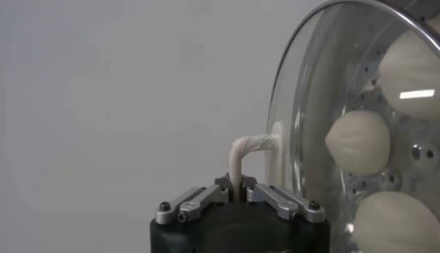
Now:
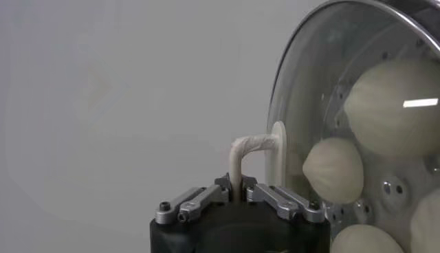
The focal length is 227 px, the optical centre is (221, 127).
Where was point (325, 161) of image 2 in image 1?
[350, 132]
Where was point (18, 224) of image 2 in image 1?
[36, 199]
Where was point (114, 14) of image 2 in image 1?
out of view
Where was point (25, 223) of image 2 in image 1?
[43, 199]
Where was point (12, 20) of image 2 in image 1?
out of view
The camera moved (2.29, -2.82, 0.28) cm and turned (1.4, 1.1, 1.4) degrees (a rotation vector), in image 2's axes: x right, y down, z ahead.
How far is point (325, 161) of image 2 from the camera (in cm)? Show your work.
Same point in image 1: (350, 132)
Lens distortion: small
Corrected for the turn = (350, 132) rotated by (-1.4, -1.1, -1.4) degrees = (345, 134)
Parallax in y = 134 − 161 = -27 px
Pixels from centre = 134 − 127 = 7 px
Depth = (focal length × move down − pixels from centre × move ahead) / parallax = (227 × (-2.82) − 7 × 0.28) / (-27) = (-640.14 − 1.96) / (-27) = -642.1 / (-27) = 23.8 cm
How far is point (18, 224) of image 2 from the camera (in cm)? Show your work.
Same point in image 1: (36, 199)
Lens distortion: small
Corrected for the turn = (36, 199) rotated by (-1.4, -1.1, -1.4) degrees = (29, 211)
Parallax in y = 211 − 224 = -13 px
Pixels from centre = 211 − 127 = 84 px
Depth = (focal length × move down − pixels from centre × move ahead) / parallax = (227 × (-2.82) − 84 × 0.28) / (-13) = (-640.14 − 23.52) / (-13) = -663.66 / (-13) = 51.1 cm
